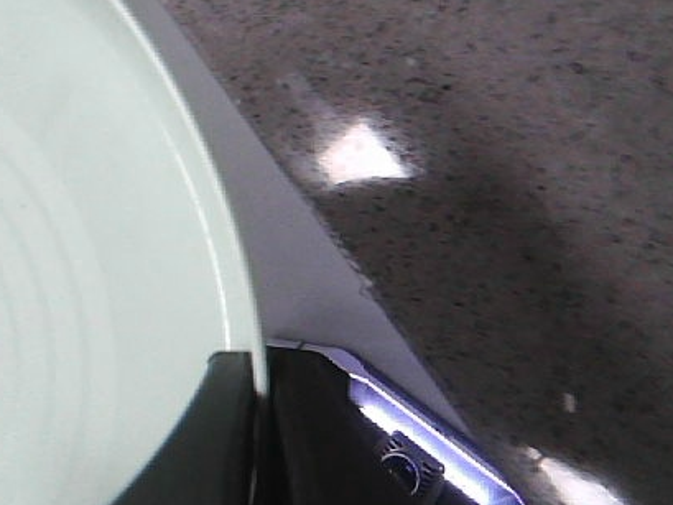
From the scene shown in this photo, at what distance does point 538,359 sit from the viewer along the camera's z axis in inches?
9.43

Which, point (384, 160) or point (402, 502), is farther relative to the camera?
point (384, 160)

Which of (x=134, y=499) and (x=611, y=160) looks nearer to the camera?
(x=134, y=499)

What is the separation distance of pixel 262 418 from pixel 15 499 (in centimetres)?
6.8

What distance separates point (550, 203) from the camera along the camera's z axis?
0.25 metres

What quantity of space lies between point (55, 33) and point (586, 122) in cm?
17.2

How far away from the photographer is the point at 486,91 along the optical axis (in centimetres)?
26.2

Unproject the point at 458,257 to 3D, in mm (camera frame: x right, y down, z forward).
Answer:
(36, 1, 245)

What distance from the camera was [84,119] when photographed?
134 millimetres

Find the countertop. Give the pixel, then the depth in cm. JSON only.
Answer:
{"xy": [532, 88], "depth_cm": 25.8}

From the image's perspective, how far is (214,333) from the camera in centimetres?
13.2

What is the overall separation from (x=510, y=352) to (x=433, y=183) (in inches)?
2.16

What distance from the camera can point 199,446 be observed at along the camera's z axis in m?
0.09

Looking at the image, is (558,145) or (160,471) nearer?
(160,471)

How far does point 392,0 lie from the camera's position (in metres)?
0.27

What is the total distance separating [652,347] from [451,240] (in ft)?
0.20

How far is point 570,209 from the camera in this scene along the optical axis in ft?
0.82

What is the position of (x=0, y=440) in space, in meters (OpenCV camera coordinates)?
(-0.060, 0.034, 0.143)

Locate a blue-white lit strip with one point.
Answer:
(438, 449)
